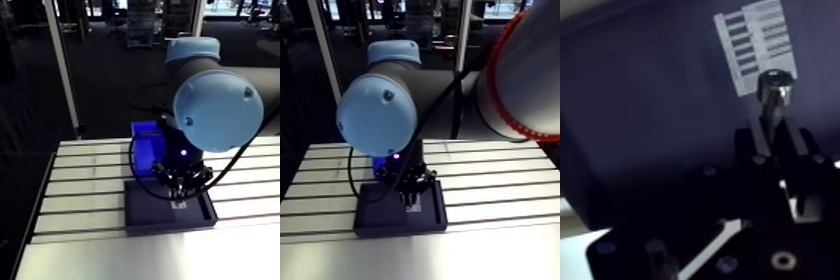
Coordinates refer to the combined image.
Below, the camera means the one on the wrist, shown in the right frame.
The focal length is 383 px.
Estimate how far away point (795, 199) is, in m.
0.142
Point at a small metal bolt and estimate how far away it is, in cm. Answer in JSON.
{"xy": [774, 88], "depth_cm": 16.2}
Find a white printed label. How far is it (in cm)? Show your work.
Position in the image: (754, 44)
Edges: (726, 56), (788, 37)
Size in the image = sqrt((788 - 726)**2 + (56 - 37)**2) = 65 px
Actual size ~ 3.6 cm
Depth = focal length * actual size / size in the image = 383 * 3.6 / 65 = 21.2 cm
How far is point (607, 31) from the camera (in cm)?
19.3
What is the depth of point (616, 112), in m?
0.216
